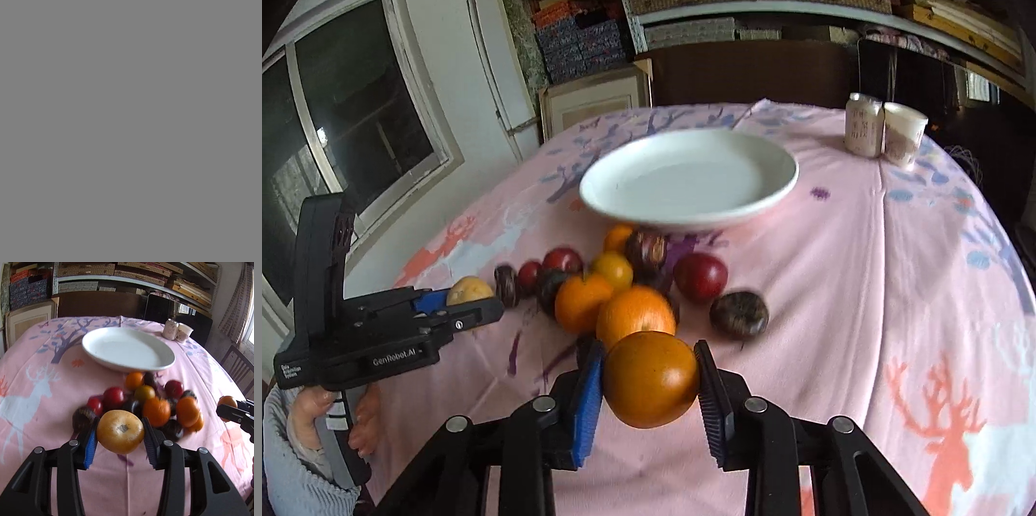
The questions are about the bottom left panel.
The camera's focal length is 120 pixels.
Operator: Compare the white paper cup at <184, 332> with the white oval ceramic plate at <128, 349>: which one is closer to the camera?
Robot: the white oval ceramic plate
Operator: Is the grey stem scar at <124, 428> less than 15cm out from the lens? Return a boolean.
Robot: true
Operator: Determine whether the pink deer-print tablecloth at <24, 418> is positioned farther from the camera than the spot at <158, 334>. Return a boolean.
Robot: false
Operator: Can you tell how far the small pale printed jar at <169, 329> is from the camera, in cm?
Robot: 46.3cm
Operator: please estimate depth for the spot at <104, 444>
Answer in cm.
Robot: 9.3cm
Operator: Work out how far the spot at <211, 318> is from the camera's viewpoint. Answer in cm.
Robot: 113.2cm
